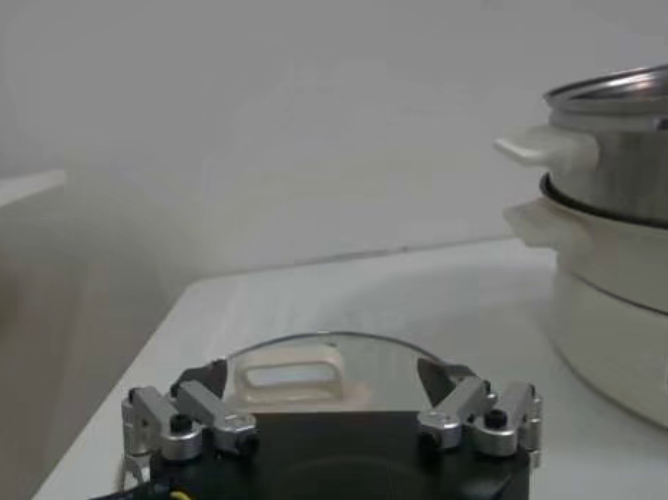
the lid at (309, 365) range from camera = 14 inches
camera range to the surface at (602, 92) = 17 inches
less depth (the surface at (546, 52) vs the surface at (295, 352)) = the surface at (295, 352)
the surface at (64, 420) distance to camera = 34 inches
the surface at (459, 330) range from camera = 19 inches
distant one of the surface at (214, 68), the surface at (661, 293) = the surface at (214, 68)
true distance the surface at (546, 52) to the lid at (309, 365) = 21 inches
